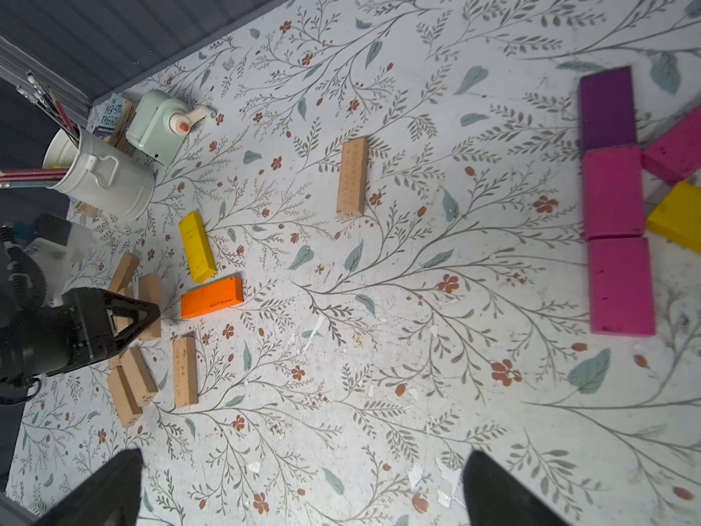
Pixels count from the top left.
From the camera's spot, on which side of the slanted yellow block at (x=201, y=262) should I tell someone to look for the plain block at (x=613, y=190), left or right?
right
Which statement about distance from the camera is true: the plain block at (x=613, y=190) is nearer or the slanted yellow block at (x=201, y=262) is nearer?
the plain block is nearer
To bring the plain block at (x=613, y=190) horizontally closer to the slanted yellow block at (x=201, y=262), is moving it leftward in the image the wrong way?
no
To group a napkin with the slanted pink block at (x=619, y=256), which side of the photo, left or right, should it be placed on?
right
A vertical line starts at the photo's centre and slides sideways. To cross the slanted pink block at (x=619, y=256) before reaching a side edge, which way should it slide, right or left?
right
